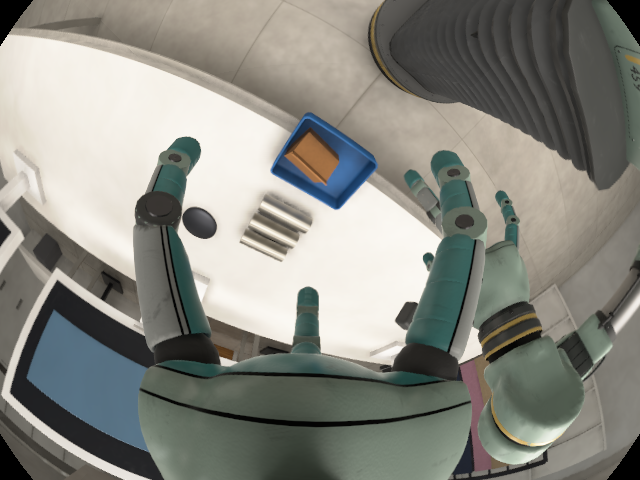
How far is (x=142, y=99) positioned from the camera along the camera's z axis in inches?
12.16

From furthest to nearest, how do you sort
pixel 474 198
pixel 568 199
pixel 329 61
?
pixel 568 199 → pixel 329 61 → pixel 474 198

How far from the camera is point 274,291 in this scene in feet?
2.425

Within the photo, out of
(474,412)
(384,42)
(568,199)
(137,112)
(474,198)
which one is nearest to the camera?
(474,198)

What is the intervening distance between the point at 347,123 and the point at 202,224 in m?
0.884

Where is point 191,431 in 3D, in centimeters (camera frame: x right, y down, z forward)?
(-2.0, 3.0, 2.2)

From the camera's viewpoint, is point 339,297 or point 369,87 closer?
point 339,297

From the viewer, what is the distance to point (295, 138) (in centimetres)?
39.3

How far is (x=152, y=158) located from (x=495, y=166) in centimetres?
173.4

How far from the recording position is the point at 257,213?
507mm

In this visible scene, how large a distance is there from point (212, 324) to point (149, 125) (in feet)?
9.886

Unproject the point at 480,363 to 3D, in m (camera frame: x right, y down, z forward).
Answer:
(2.170, 1.670, 2.179)

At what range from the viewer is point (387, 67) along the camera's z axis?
65.6 cm

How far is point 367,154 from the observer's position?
37.9 centimetres

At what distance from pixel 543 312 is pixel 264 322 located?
381.6cm

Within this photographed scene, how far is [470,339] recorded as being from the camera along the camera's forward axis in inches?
44.34

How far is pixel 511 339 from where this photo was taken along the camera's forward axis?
114mm

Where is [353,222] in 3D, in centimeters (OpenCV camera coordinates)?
(8.0, -4.2, 53.1)

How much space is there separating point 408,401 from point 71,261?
4686mm

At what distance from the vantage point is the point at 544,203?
48.86 inches

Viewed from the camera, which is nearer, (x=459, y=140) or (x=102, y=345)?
(x=102, y=345)

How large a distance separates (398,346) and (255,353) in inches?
66.70

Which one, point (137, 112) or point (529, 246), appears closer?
point (137, 112)
